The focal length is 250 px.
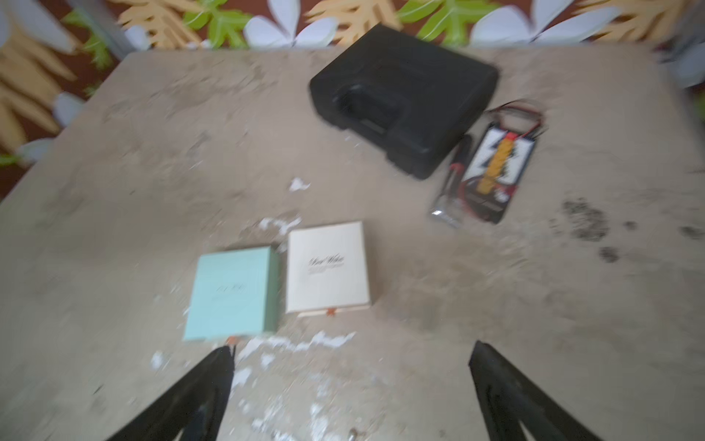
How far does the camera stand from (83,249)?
38.8cm

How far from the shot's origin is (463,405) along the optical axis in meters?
0.246

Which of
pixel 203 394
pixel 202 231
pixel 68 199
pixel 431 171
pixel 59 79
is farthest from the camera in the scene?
pixel 59 79

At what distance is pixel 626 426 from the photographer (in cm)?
22.5

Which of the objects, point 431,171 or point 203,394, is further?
point 431,171

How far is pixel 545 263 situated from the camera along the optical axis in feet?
0.957

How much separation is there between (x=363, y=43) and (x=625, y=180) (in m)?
0.416

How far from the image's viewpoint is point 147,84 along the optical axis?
56.0 centimetres

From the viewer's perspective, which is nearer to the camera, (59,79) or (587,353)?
(587,353)

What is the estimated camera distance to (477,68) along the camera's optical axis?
352 millimetres

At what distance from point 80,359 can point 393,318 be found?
1.310 feet

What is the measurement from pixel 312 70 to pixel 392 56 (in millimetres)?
190

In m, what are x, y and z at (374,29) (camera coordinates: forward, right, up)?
(0.425, 0.041, 0.303)

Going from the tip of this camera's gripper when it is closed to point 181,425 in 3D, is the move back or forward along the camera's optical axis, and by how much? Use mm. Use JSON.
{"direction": "back", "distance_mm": 27}

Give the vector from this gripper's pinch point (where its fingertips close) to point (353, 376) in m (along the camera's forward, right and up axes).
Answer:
(0.174, 0.002, -0.108)

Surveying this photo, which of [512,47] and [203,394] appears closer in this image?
[203,394]

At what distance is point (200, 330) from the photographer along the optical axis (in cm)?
27.6

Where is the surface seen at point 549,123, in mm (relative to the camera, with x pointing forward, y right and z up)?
(377, 302, 136)

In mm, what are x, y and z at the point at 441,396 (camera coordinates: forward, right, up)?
(252, 92, -168)

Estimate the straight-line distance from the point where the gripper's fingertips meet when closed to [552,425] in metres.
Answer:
0.060

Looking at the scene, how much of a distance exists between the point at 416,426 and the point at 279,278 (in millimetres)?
214

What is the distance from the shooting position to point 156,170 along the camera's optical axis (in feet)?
1.443

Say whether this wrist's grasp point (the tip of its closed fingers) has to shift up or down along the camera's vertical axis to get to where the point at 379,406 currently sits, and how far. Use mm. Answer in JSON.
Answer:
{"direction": "down", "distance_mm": 128}

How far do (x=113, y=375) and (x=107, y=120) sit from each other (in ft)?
1.593

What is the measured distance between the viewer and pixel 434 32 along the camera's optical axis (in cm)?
50.7

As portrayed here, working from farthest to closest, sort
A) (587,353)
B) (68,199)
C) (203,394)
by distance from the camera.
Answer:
1. (68,199)
2. (587,353)
3. (203,394)

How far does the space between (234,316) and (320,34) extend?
564mm
